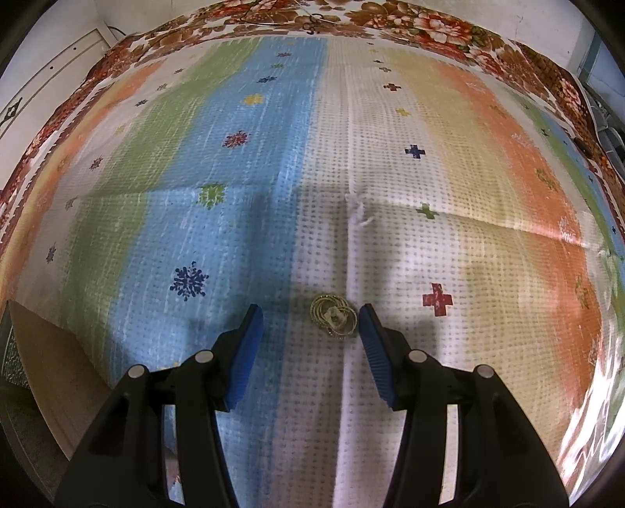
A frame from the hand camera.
### How much distance separates the camera from pixel (229, 201), in m?
Roughly 0.145 m from the viewpoint.

### How much distance separates the camera from pixel (361, 115), in m?
Roughly 0.185 m from the viewpoint.

### How much distance separates the camera from pixel (205, 330), in m?
Roughly 0.113 m from the viewpoint.

### How much distance separates the camera from pixel (451, 375), in m?
Roughly 0.069 m from the viewpoint.

### How much distance separates the camera from pixel (289, 251), in m?
Roughly 0.131 m from the viewpoint.

